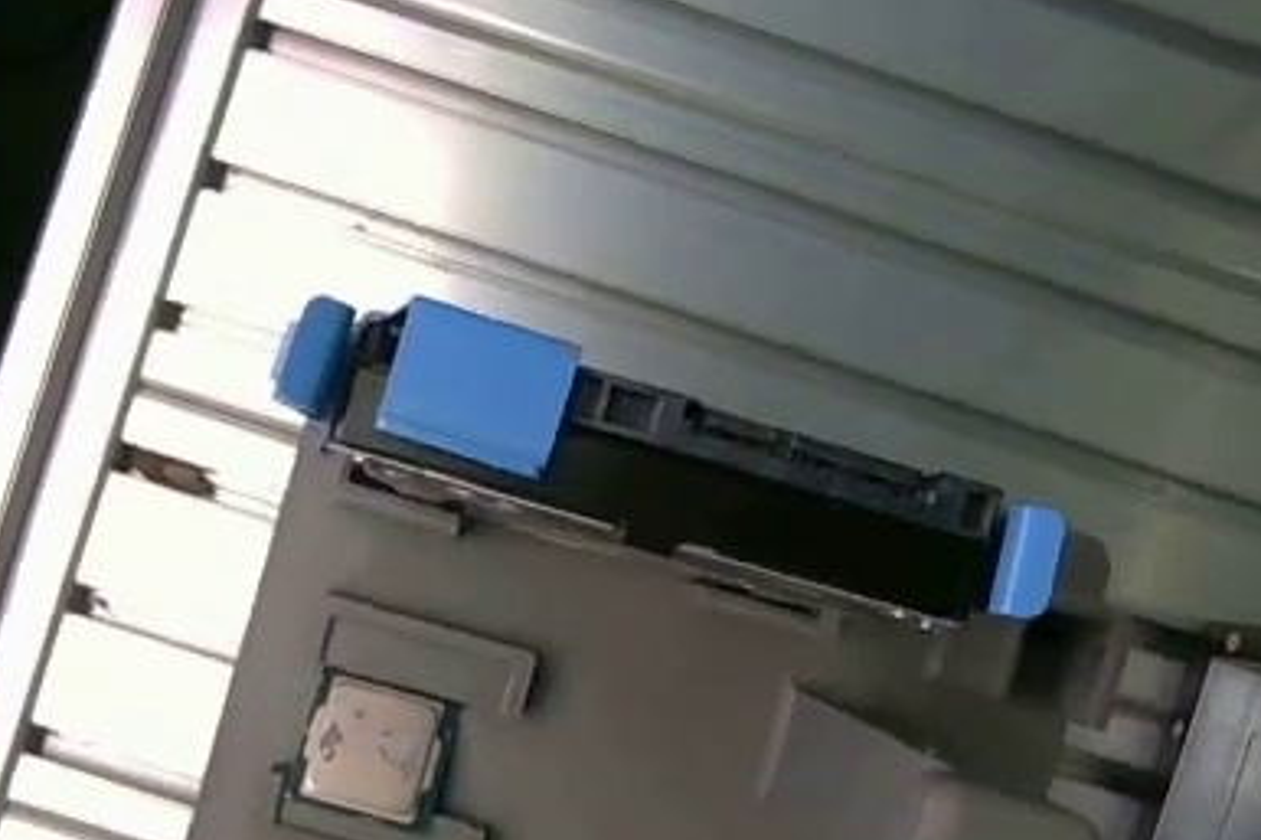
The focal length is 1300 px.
How broad is the processor chip at [374, 740]?
0.034m or so.
i need the depth for the processor chip at [374, 740]
Its depth is about 0.332m.
